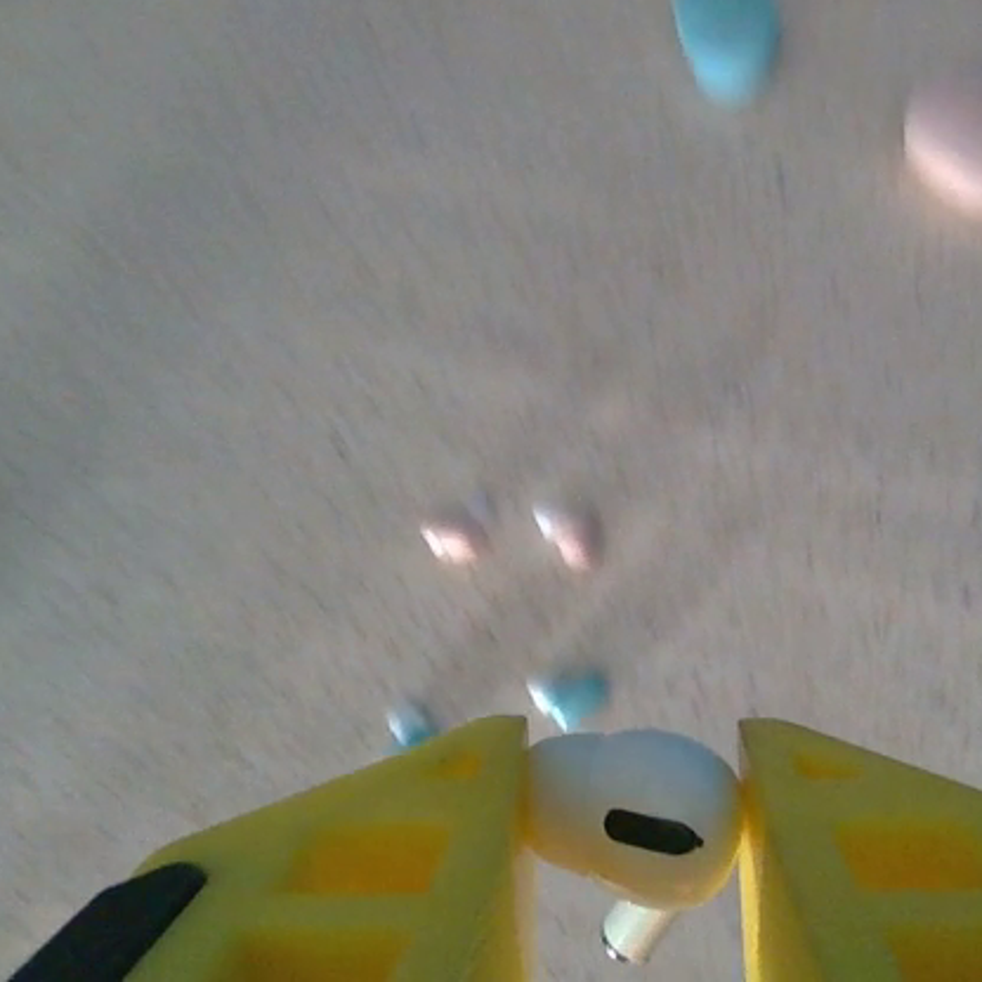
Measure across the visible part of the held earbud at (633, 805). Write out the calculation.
Physical size ~ 1.6 cm
Edge pixels: (633, 730), (633, 910)
Apparent size = 910 - 730 = 180 px
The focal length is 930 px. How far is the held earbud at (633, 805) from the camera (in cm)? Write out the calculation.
Distance = focal length * physical size / apparent size = 930 * 1.6 / 180 = 8.3 cm
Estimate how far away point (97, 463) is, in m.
0.405
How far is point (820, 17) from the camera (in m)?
0.417
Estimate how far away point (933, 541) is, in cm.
33.7
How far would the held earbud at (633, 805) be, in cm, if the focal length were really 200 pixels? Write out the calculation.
Distance = focal length * physical size / apparent size = 200 * 1.6 / 180 = 1.8 cm
